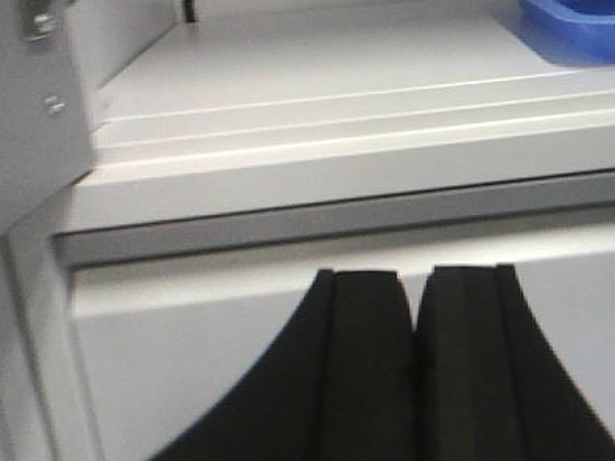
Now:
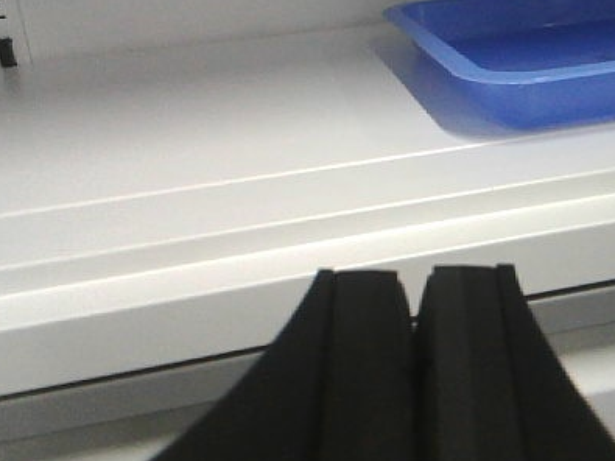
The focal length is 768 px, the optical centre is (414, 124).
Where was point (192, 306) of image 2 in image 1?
[372, 158]
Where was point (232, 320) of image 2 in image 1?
[398, 169]
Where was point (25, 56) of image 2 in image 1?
[204, 14]
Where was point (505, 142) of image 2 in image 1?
[592, 69]
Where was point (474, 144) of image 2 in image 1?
[568, 70]
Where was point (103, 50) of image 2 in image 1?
[264, 11]
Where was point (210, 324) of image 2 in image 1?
[384, 172]
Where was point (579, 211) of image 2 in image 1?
out of view
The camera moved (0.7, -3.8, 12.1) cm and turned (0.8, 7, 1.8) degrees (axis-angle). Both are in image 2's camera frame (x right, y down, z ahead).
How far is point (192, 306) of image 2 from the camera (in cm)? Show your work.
In image 1: (372, 158)
Lens distortion: small
With the camera's turn undone = (372, 158) rotated by (-0.8, -7, -1.8) degrees = (278, 172)
Parallax in y = 172 − 306 = -134 px
Pixels from centre = 172 − 124 = 48 px
Depth = (focal length × move down − pixels from centre × move ahead) / parallax = (768 × (-3.8) − 48 × 12.1) / (-134) = (-2918.4 − 580.8) / (-134) = -3499.2 / (-134) = 26.1 cm
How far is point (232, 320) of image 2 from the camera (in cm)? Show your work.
In image 1: (398, 169)
Lens distortion: small
With the camera's turn undone = (398, 169) rotated by (-0.8, -7, -1.8) degrees = (305, 182)
Parallax in y = 182 − 320 = -138 px
Pixels from centre = 182 − 124 = 58 px
Depth = (focal length × move down − pixels from centre × move ahead) / parallax = (768 × (-3.8) − 58 × 12.1) / (-138) = (-2918.4 − 701.8) / (-138) = -3620.2 / (-138) = 26.2 cm
